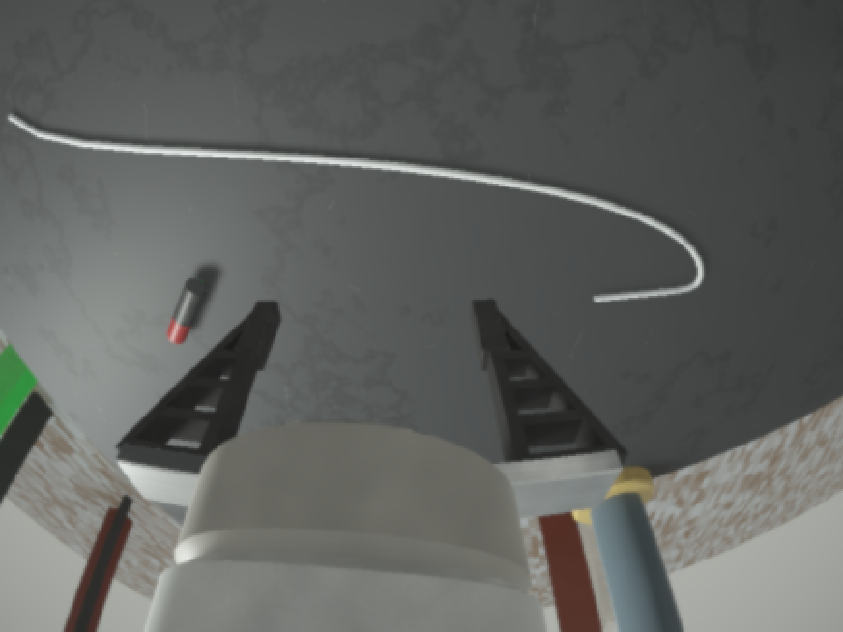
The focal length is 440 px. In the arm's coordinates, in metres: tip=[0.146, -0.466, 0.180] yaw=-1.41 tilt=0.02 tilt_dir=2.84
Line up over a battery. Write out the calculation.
Battery: pixel (186, 310)
Going straight down, the gripper lands at: (387, 197)
Error right in the image ≈ -0.127 m
Error up in the image ≈ -0.065 m
Image right, in the arm's axes = (cos(yaw), sin(yaw)) = (cos(-1.41), sin(-1.41)) = (0.160, -0.987)
Image up, in the arm's axes = (-sin(yaw), cos(yaw)) = (0.987, 0.160)
Move = error right × image right + error up × image up = -0.127 × (0.160, -0.987) + (-0.065) × (0.987, 0.160) = (-0.084, 0.115) m
Goal = tip + move = (0.146, -0.466) + (-0.084, 0.115) = (0.062, -0.351) m
Distance to move = √((-0.084)² + 0.115²) = 0.142 m
Lined up before the move (within 0.02 m)? 0.142 ≥ 0.02, so no
